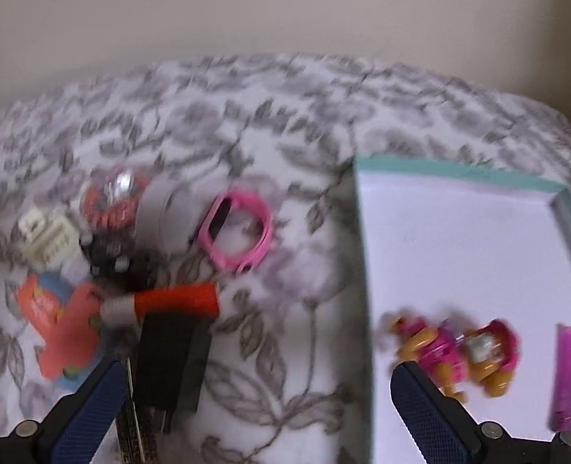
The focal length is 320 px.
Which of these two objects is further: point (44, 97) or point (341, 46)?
point (44, 97)

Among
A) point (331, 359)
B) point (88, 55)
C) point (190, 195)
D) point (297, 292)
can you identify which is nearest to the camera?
point (331, 359)

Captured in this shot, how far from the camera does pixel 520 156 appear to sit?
11.26 inches

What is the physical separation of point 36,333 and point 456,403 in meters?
0.27

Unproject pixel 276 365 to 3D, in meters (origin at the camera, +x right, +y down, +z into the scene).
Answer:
(-0.005, 0.078, 0.176)

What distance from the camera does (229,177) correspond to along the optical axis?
0.27 meters

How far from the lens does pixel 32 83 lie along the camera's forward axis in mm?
472

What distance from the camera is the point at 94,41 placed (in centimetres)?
41.7

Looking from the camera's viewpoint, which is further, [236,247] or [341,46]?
[341,46]

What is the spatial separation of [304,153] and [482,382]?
22.7cm

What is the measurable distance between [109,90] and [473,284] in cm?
52.4

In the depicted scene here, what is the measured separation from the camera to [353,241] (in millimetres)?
225

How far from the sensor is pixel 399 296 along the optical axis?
0.643ft

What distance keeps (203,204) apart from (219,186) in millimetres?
22

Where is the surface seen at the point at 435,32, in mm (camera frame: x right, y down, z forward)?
(222, -294, 361)

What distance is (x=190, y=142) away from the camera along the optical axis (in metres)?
0.30

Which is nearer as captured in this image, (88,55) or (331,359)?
(331,359)

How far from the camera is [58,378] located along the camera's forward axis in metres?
0.14

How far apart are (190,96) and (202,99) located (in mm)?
23

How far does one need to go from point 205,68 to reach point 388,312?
15.76 inches

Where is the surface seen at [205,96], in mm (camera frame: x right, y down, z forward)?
(-93, -167, 355)

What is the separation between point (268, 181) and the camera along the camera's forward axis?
0.862ft

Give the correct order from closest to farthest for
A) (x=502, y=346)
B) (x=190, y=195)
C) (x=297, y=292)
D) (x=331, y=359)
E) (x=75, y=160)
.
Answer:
1. (x=502, y=346)
2. (x=331, y=359)
3. (x=297, y=292)
4. (x=190, y=195)
5. (x=75, y=160)
